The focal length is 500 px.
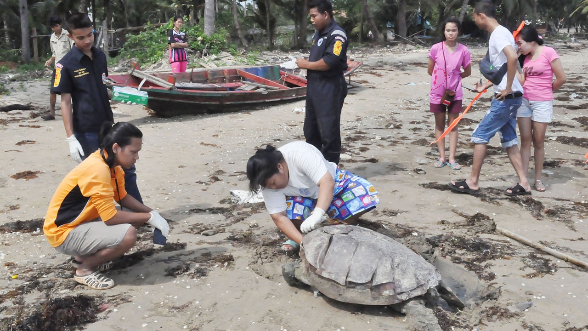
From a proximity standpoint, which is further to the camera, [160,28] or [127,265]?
[160,28]

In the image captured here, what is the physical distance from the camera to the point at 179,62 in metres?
11.2

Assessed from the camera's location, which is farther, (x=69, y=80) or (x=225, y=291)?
(x=69, y=80)

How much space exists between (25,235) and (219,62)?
35.6ft

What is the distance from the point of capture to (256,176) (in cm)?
311

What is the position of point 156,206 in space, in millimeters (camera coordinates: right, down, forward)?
(-1379, 413, 4980)

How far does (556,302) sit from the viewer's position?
3.02m

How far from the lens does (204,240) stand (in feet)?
13.4

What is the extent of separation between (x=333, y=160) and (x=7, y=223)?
3.10 m

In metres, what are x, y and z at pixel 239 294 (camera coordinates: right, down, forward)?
(-0.35, 0.83, 3.19)

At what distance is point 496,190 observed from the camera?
525 centimetres

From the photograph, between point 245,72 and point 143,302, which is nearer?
point 143,302

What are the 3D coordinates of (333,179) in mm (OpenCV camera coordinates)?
(264, 91, 3330)

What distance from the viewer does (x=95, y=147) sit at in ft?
13.8

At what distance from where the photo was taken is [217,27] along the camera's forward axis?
2662 cm

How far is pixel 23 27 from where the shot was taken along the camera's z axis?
19.4 m

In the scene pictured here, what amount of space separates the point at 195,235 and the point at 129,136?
1314 millimetres

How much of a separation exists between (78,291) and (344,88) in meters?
3.10

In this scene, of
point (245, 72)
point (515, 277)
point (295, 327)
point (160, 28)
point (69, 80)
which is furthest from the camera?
point (160, 28)

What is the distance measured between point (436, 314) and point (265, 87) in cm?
817

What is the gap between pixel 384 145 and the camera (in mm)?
7320

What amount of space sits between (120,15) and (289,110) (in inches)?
1145

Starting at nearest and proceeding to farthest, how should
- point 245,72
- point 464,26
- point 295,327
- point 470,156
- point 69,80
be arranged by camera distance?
1. point 295,327
2. point 69,80
3. point 470,156
4. point 245,72
5. point 464,26
